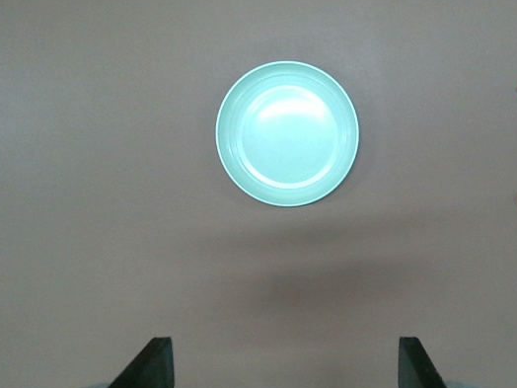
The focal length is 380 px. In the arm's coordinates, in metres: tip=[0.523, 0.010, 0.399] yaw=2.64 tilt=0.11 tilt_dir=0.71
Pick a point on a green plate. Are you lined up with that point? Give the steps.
Green plate: at (287, 133)
Spot straight below the gripper: (314, 193)
Offset right in the image ≈ -0.036 m
Offset up in the image ≈ 0.085 m
Image right, in the arm's axes = (cos(yaw), sin(yaw)) = (cos(2.64), sin(2.64)) = (-0.877, 0.481)
Image up, in the arm's axes = (-sin(yaw), cos(yaw)) = (-0.481, -0.877)
Move = offset right × image right + offset up × image up = -0.036 × (-0.877, 0.481) + 0.085 × (-0.481, -0.877) = (-0.009, -0.092) m
Goal = tip + move = (0.523, 0.010) + (-0.009, -0.092) = (0.514, -0.082) m
Length of the move = √((-0.009)² + (-0.092)²) = 0.092 m
Lined up (within 0.02 m)? 0.092 ≥ 0.02, so no
